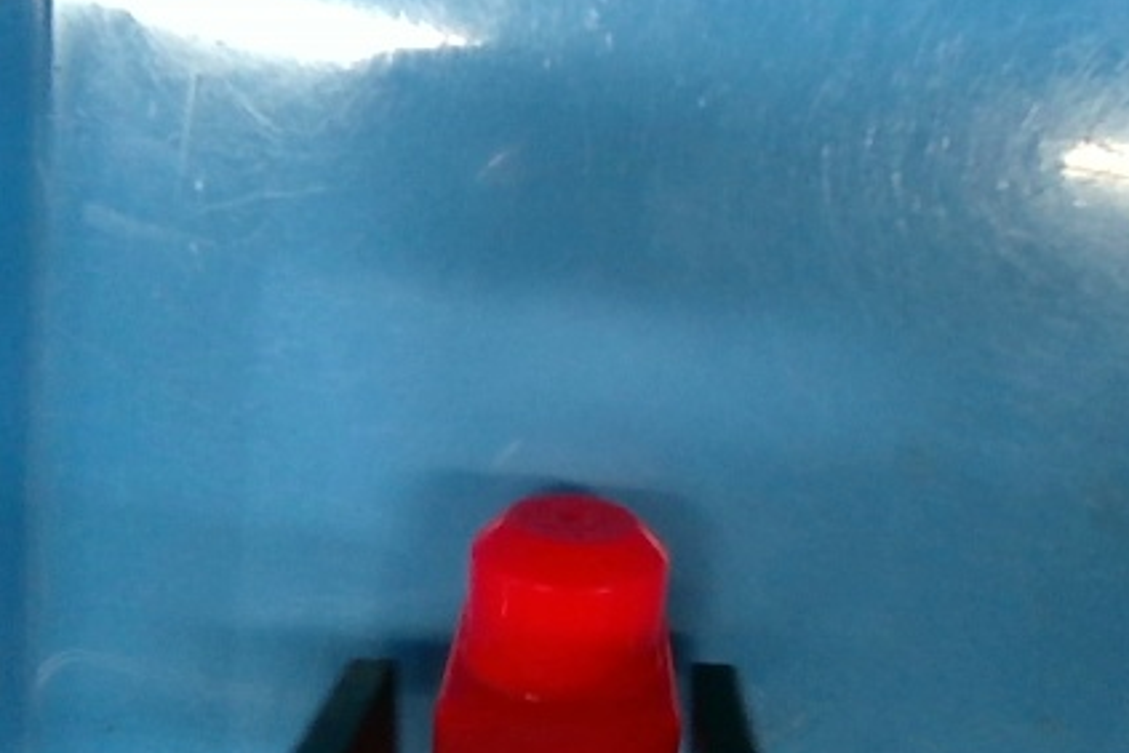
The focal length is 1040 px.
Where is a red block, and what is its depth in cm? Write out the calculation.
Position in the image: (556, 743)
Edges: (433, 720), (681, 730)
Apparent span = √((681 - 433)² + (730 - 720)²) = 248 px
Real span ≈ 3.2 cm
Depth = focal length · real span / apparent span = 1040 · 3.2 / 248 = 13.4 cm
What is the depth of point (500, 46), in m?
0.137
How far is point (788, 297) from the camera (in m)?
0.147
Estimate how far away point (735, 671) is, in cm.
15.5
